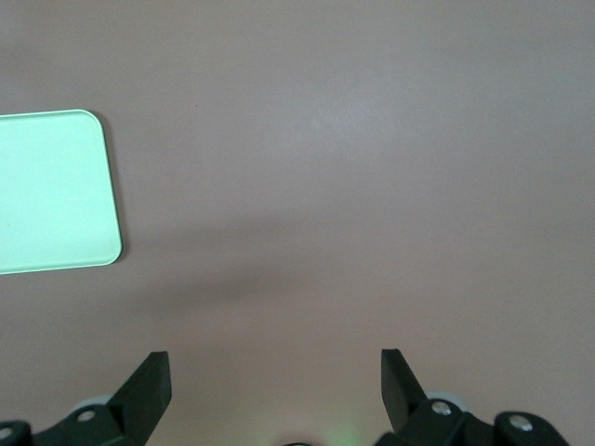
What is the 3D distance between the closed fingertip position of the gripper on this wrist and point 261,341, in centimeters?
53.7

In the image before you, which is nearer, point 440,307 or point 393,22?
point 393,22

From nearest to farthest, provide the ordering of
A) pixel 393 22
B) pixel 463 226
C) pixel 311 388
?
pixel 393 22 < pixel 463 226 < pixel 311 388

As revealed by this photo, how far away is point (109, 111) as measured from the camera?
0.59 metres

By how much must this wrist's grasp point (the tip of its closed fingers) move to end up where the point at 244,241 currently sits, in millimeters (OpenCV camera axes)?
(-88, -30, 475)

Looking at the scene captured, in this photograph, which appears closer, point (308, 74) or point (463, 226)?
point (308, 74)

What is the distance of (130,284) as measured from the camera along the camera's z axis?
64.8 centimetres

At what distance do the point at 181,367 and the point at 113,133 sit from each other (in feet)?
1.45

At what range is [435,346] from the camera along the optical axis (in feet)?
2.24

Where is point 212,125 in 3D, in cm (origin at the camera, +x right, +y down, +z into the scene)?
(-14.7, -16.5, 60.2)

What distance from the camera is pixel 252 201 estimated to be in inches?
24.65

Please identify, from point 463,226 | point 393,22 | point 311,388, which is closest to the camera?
point 393,22

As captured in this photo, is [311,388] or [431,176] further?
[311,388]

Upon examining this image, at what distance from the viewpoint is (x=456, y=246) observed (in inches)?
25.51

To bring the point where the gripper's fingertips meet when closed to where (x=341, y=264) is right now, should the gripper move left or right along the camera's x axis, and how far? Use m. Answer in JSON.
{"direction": "right", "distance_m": 0.086}

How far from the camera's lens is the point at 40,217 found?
0.62 m

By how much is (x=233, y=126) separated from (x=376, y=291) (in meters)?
0.39

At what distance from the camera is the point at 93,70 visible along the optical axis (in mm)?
582

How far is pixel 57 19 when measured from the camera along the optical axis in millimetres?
568

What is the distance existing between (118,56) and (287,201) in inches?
14.27

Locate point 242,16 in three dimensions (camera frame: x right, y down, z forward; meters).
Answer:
(-0.093, -0.334, 0.573)

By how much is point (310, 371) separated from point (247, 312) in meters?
0.17

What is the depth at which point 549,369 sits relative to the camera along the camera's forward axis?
696 millimetres

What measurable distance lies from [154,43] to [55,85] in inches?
7.04

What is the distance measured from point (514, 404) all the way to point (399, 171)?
1.721 feet

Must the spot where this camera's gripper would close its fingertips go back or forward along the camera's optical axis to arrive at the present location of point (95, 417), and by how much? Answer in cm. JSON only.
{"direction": "back", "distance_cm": 6.1}

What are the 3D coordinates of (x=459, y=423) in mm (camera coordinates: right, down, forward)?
(44, 54, 98)
